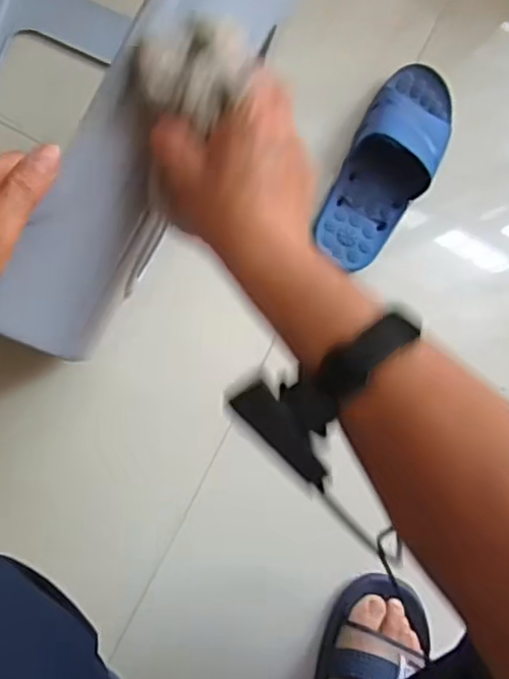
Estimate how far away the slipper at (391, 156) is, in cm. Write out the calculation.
Edge pixels: (437, 71), (339, 266)
True size across the line of sight: about 25.0 cm
Size in pixels = sqrt((437 - 339)^2 + (266 - 71)^2) = 218 px
Focal length: about 670 px
Depth = focal length * true size / size in pixels = 670 * 25.0 / 218 = 76.8 cm
